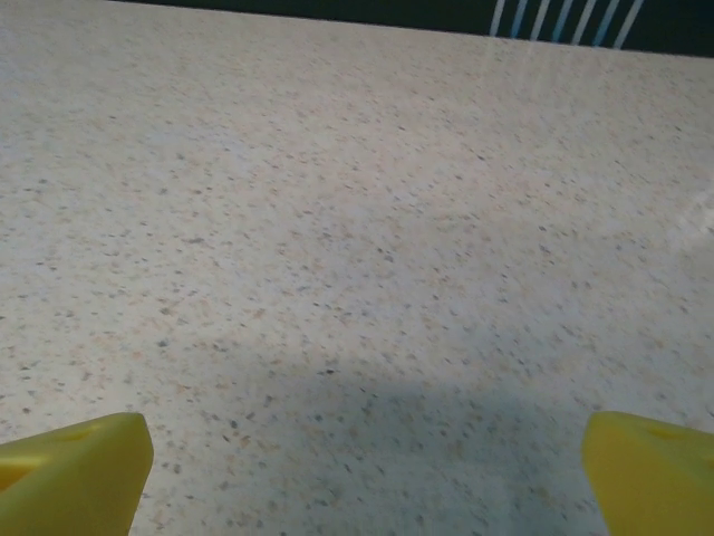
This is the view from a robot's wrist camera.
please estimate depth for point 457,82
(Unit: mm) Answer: 341 mm
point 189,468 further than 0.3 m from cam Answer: no
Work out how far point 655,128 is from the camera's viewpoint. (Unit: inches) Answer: 12.2 in
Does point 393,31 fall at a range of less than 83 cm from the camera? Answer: yes
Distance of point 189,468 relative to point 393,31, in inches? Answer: 15.1 in
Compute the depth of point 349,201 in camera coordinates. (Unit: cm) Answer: 25.2 cm
